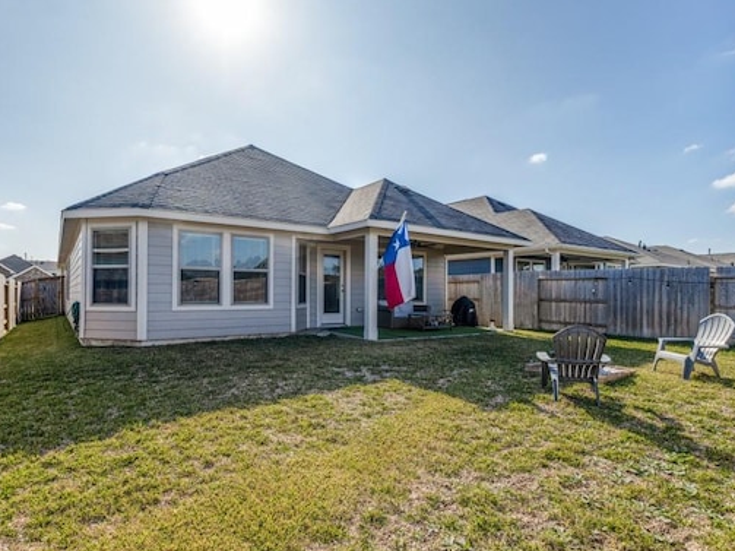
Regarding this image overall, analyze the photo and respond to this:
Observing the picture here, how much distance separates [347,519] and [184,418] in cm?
241

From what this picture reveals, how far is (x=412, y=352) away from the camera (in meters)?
8.37

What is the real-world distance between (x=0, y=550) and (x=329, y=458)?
205 centimetres

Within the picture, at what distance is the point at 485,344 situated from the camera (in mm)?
9744

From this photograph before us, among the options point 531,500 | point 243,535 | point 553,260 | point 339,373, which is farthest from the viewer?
point 553,260

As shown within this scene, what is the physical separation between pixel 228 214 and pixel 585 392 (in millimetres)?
7362

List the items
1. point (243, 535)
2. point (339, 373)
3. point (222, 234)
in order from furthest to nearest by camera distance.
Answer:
point (222, 234) → point (339, 373) → point (243, 535)

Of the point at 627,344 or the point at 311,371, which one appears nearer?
the point at 311,371

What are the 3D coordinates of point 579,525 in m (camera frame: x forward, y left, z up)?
(2.49, -1.21, -1.44)

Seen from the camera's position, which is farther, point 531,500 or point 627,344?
point 627,344

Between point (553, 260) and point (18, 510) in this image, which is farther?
point (553, 260)

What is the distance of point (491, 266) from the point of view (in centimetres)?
1879

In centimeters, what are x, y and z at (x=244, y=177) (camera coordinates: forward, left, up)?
(1110, 332, 263)

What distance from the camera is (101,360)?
6.86 meters

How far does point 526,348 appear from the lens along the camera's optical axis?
29.8ft

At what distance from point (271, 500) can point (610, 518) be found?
6.71 feet

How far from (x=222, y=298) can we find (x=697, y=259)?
39253 mm

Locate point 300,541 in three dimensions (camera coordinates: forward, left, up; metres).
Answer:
(2.19, 0.37, -1.42)

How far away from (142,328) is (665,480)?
27.7 ft

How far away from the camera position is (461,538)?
2.32m

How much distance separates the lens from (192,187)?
9.52 meters

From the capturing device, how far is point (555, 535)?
93.8 inches

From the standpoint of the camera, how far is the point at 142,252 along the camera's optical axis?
26.8 feet
